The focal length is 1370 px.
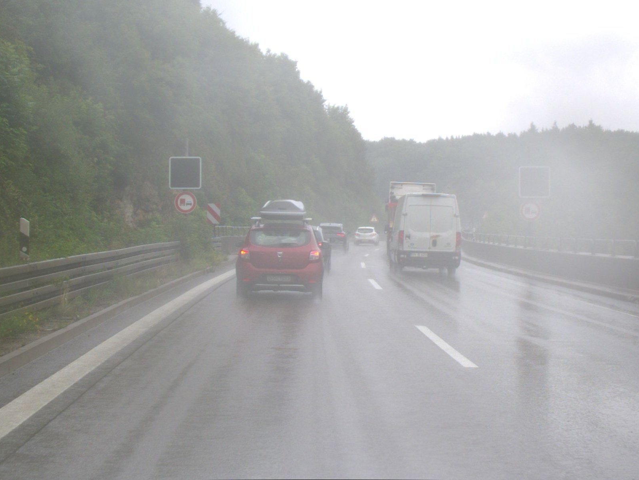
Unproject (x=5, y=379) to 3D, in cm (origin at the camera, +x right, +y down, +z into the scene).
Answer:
(-289, 127, 1258)

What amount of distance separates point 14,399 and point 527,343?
37613mm

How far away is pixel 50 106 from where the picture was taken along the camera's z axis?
36.0m

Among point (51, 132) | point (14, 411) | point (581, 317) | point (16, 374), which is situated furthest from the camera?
point (581, 317)

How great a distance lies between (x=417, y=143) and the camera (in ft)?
158

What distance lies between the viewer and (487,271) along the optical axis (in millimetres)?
48257

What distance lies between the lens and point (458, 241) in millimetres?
41579

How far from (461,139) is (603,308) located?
7.67m

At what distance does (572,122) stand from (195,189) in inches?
523

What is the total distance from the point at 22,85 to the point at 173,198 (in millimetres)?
14427

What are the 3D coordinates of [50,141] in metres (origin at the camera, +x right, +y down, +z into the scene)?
(-7.14, -2.59, 36.33)

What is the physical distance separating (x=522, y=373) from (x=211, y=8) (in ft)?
54.0

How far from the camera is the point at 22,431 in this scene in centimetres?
985

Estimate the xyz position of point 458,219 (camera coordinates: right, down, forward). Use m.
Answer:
(4.22, -0.64, 41.59)

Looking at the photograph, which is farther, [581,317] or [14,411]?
[581,317]

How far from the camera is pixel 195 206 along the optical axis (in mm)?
46773

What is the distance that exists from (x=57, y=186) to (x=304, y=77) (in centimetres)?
1359

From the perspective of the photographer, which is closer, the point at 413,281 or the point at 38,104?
the point at 38,104

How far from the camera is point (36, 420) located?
1033cm

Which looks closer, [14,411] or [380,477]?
[380,477]

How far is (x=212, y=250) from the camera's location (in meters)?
46.8

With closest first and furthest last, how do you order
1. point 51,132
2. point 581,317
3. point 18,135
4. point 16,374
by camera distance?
1. point 16,374
2. point 18,135
3. point 51,132
4. point 581,317

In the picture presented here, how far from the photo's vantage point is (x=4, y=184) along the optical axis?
27627 millimetres
